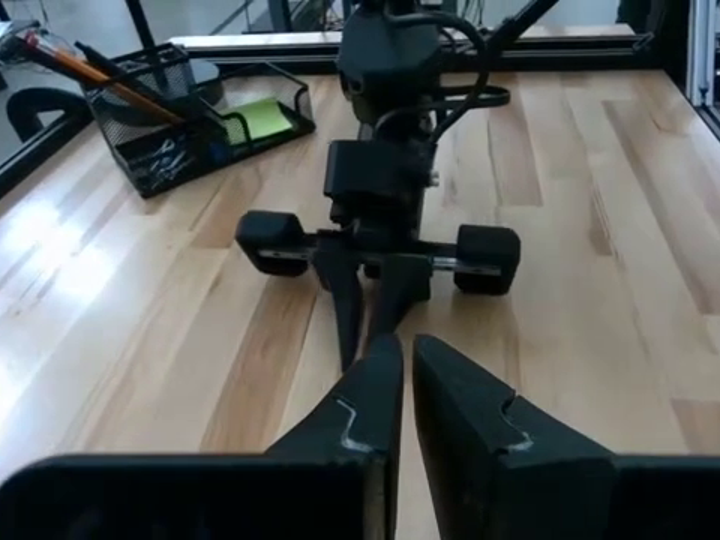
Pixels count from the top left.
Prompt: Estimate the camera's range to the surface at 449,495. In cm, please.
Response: ~7.7 centimetres

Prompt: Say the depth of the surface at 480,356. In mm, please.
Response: ~316 millimetres

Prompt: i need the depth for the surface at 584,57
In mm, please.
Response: ~629 millimetres

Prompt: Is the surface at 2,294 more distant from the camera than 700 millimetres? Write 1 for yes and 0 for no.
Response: 0

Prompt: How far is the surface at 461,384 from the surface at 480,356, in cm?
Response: ~24.8 centimetres

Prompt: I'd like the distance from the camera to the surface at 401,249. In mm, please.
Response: ~335 millimetres

